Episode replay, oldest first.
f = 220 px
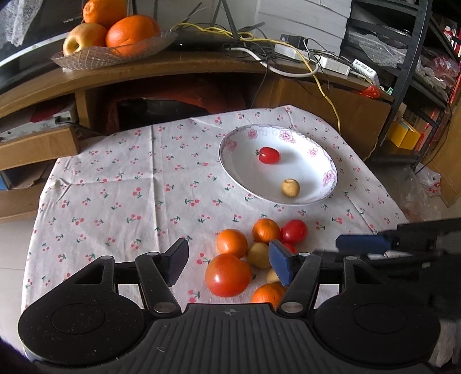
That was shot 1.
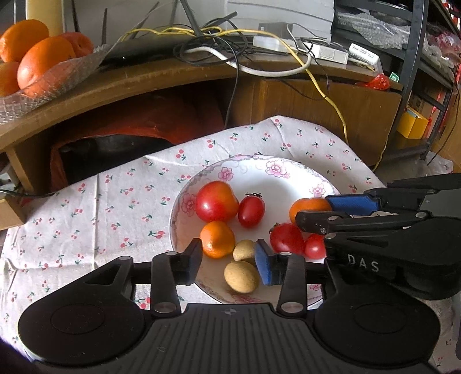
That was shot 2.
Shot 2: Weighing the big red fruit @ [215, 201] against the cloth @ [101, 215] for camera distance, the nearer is the big red fruit.
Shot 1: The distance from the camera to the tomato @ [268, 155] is 12.7 inches.
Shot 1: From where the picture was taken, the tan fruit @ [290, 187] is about 10.9 inches away.
